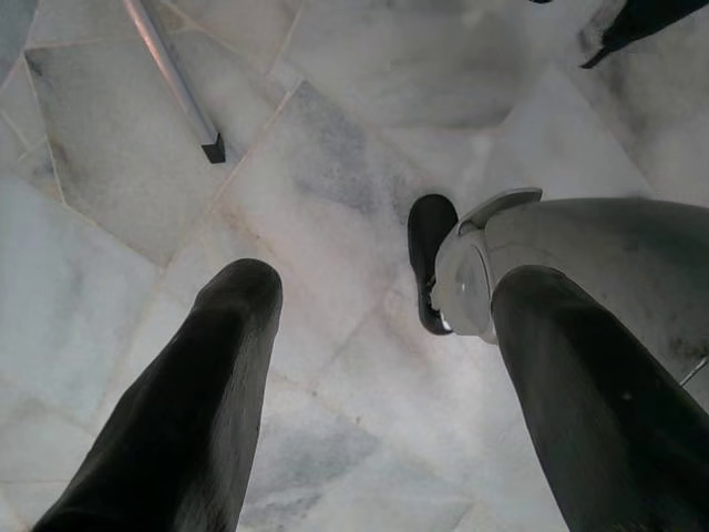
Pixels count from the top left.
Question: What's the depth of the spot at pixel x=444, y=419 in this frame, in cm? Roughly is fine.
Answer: approximately 64 centimetres

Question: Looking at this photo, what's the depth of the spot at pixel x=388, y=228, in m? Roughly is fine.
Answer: approximately 0.60 metres

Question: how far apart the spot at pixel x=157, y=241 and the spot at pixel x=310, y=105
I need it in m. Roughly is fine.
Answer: approximately 0.28 metres

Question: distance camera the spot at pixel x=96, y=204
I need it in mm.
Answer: approximately 607 millimetres

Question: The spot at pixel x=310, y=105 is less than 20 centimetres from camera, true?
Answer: no

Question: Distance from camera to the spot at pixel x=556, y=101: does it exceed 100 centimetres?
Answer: no

